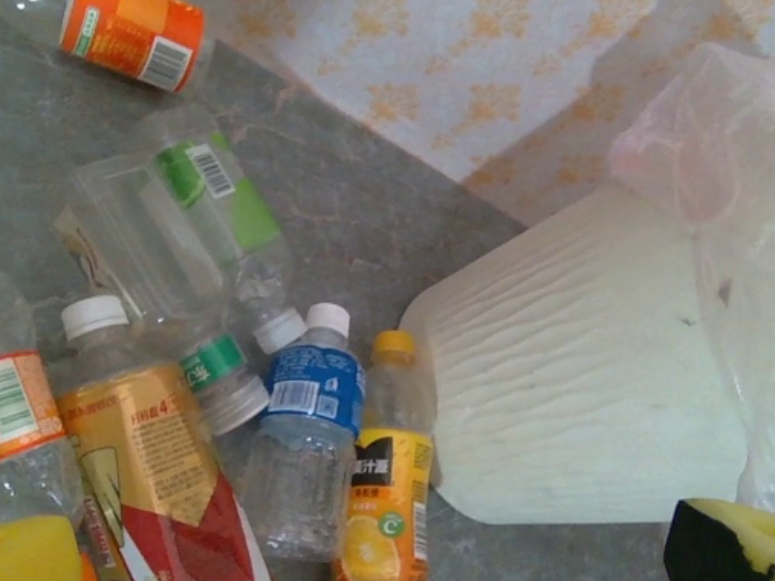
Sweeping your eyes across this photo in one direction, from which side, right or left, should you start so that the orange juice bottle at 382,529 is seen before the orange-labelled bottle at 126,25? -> Right
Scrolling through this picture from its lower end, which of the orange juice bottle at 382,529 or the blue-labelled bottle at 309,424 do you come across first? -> The orange juice bottle
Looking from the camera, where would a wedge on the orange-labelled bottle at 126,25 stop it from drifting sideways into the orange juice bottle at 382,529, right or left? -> Right
